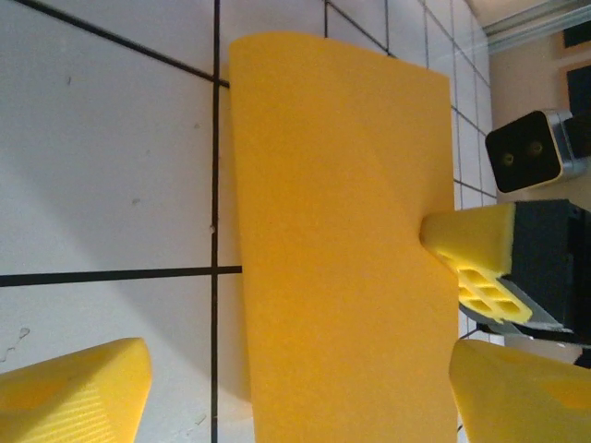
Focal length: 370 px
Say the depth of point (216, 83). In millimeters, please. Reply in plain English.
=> About 193 mm.
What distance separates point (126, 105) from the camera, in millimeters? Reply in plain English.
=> Maybe 156 mm.
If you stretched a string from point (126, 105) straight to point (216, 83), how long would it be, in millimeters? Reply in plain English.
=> Roughly 53 mm in a straight line.
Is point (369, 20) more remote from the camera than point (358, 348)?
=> Yes.
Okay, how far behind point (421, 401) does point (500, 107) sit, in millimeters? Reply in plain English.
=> Point (500, 107) is farther by 522 mm.
